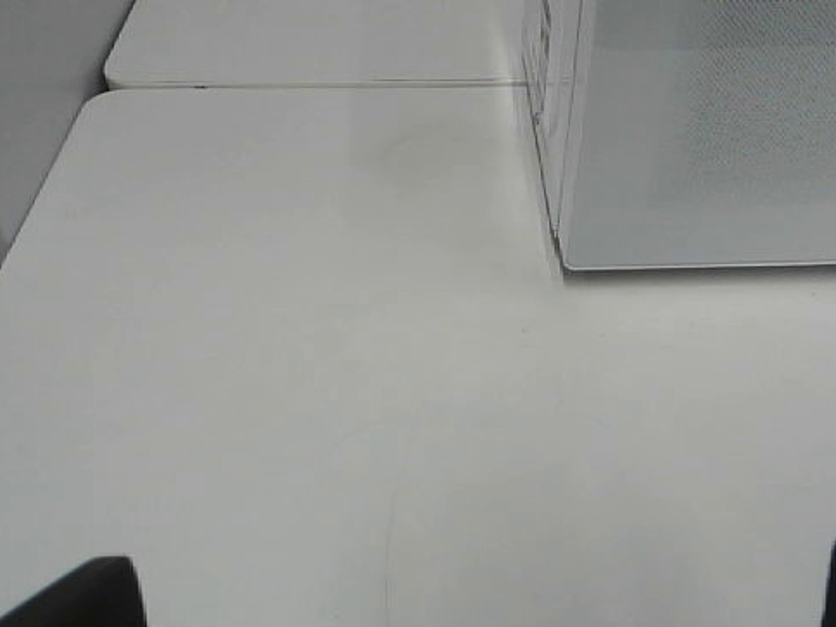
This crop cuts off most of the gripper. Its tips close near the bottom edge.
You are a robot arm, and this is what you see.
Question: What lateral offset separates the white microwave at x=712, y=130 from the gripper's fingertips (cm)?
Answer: 13.8 centimetres to the right

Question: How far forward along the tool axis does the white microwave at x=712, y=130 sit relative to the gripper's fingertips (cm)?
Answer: approx. 39.6 centimetres

